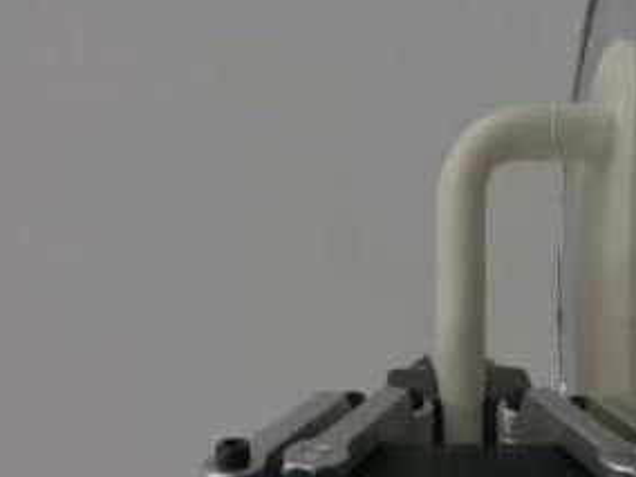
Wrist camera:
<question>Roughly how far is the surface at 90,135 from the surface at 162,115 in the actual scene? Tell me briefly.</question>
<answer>The distance of the surface at 90,135 from the surface at 162,115 is about 5.2 cm.</answer>
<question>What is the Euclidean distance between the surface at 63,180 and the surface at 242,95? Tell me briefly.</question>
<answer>As the crow flies, the surface at 63,180 to the surface at 242,95 is 13.8 cm.</answer>
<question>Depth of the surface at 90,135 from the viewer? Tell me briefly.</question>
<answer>The surface at 90,135 lies at roughly 54.2 cm from the camera.</answer>
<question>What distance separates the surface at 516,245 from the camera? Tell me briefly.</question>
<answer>The range from the camera to the surface at 516,245 is 52.0 cm.</answer>
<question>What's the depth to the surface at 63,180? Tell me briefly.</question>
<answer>The depth of the surface at 63,180 is 54.4 cm.</answer>
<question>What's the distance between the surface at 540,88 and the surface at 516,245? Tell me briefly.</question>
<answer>The real-world distance between the surface at 540,88 and the surface at 516,245 is approximately 11.4 cm.</answer>
